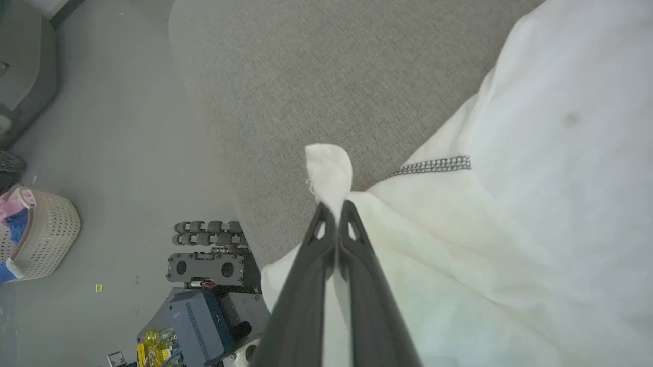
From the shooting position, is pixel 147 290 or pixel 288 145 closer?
pixel 288 145

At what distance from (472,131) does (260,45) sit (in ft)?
0.636

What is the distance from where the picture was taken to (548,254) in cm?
12.3

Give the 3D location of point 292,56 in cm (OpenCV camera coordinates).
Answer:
(-2.9, -10.8, 21.2)

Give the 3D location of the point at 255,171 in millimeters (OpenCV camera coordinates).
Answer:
(-58, -10, 207)

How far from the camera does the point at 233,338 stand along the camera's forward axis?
0.433m

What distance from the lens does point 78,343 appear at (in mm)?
784

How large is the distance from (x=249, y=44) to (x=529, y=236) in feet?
0.858

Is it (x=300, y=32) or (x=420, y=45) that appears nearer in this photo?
(x=420, y=45)

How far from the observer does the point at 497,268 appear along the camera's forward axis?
0.424 feet

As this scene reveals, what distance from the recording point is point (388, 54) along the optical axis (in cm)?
18.0

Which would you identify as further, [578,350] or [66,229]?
[66,229]

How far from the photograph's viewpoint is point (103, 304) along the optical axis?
77.7cm

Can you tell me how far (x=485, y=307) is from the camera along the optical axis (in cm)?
12.4

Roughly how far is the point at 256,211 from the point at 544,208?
0.604ft

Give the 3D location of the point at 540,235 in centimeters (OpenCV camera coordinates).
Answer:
(10.9, 2.6, 12.5)

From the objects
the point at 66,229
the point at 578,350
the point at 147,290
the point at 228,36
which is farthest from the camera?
the point at 66,229

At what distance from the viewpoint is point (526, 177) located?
0.432 ft

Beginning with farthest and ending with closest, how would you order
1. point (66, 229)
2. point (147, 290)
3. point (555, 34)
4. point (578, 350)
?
point (66, 229)
point (147, 290)
point (555, 34)
point (578, 350)

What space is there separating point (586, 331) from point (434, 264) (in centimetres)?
7.3

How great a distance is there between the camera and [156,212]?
2.662 ft

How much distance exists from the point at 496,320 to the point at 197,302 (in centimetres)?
47.3

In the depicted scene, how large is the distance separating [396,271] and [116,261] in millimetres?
1012
